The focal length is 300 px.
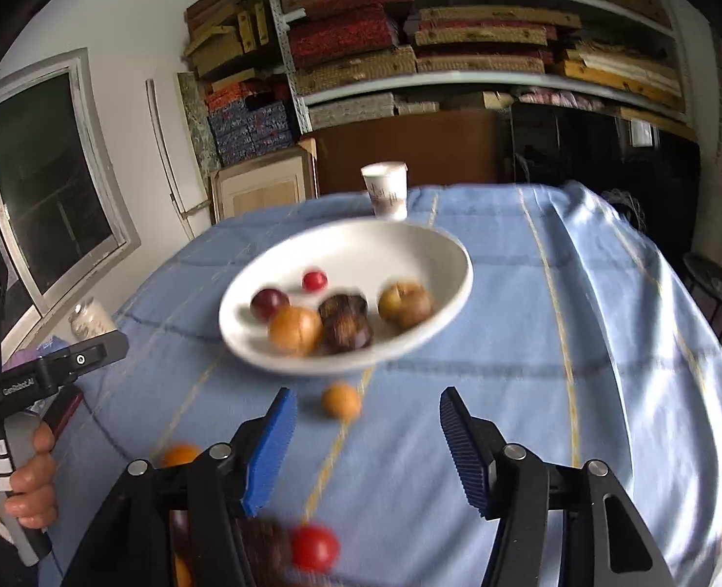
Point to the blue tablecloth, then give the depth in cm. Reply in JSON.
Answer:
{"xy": [588, 326], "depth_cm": 20.5}

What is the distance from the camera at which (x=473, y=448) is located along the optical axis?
0.243 ft

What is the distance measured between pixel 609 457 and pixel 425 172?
1.245 metres

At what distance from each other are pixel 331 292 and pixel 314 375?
0.378 ft

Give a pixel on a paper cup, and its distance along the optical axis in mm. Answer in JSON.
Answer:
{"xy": [385, 188], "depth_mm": 448}

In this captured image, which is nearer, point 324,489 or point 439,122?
point 324,489

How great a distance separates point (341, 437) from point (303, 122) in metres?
1.431

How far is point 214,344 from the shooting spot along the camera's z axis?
0.984ft

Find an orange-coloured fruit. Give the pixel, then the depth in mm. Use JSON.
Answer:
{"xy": [294, 329], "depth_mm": 222}

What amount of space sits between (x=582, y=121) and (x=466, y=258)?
1087 mm

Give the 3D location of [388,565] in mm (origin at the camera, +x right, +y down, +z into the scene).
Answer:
(13, 144, 110)

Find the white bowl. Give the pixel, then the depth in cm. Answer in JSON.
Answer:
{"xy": [445, 273], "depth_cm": 29.6}

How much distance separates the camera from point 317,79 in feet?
3.574

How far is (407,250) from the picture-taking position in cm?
35.7

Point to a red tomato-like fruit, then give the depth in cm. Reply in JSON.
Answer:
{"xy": [315, 547], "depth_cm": 10.8}

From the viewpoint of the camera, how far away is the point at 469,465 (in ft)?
0.244

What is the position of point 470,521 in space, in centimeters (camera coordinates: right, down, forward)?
(6.0, 12.5, 12.2)

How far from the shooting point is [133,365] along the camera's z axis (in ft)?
0.988

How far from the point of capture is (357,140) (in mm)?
1214

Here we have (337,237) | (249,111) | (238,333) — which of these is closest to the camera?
(238,333)

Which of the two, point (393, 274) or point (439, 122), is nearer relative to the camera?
point (393, 274)

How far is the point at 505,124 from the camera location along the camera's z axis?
0.967 meters
